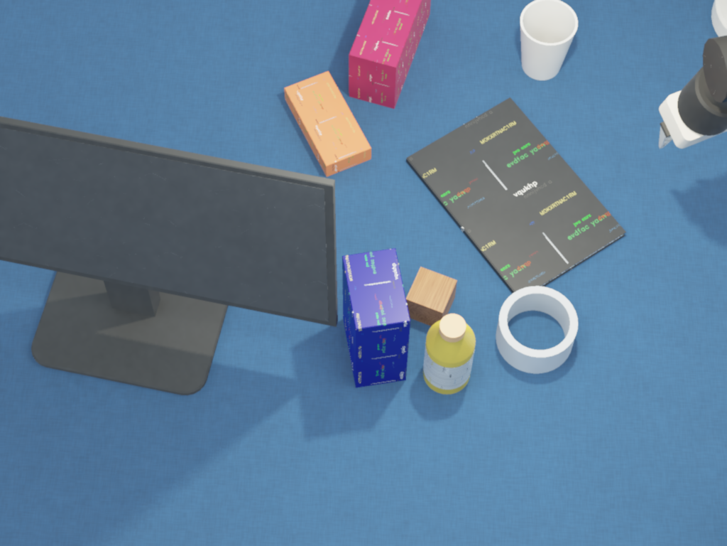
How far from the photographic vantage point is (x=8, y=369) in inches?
73.16

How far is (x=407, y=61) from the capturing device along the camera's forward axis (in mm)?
2030

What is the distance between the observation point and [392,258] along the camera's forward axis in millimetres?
1742

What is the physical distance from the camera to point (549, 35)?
2052 millimetres

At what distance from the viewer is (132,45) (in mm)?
2079

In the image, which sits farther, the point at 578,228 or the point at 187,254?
the point at 578,228

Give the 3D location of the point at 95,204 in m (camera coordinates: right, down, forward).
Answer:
(-0.285, -0.073, 1.627)

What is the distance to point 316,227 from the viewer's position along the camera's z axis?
156.5 centimetres

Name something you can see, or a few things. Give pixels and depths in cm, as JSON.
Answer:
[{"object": "cup", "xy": [549, 30], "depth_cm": 204.5}, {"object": "book", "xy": [515, 197], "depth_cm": 196.0}]

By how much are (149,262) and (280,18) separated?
0.520 metres

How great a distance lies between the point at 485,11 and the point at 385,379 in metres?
0.575

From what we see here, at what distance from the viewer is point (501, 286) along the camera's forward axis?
1.913 metres

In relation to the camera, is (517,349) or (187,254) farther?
(517,349)

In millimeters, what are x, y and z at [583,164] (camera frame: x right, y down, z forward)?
(287, -141, 1996)

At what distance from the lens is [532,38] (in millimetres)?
2053

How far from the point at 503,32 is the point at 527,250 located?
0.344 m

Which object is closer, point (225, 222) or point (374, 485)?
point (225, 222)

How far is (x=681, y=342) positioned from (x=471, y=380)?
26.5cm
